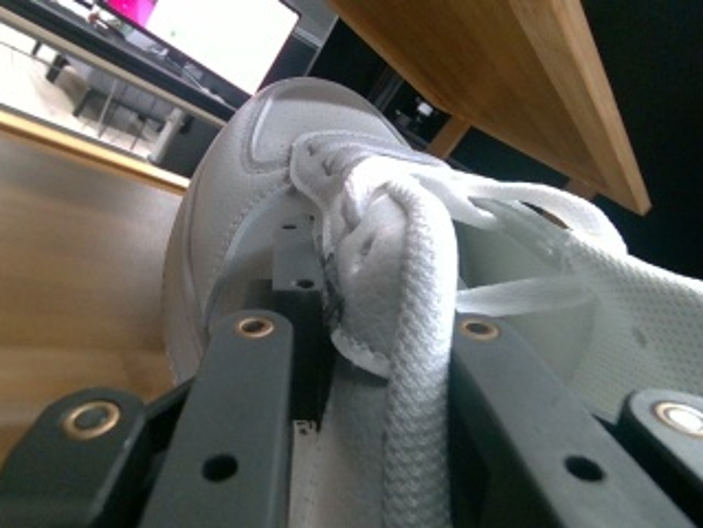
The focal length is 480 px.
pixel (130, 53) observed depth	103.1 cm
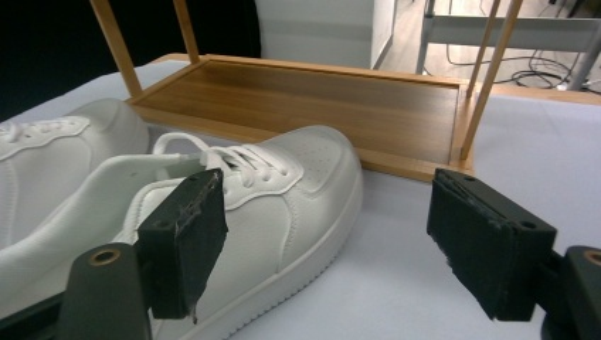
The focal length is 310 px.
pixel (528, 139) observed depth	32.5 cm
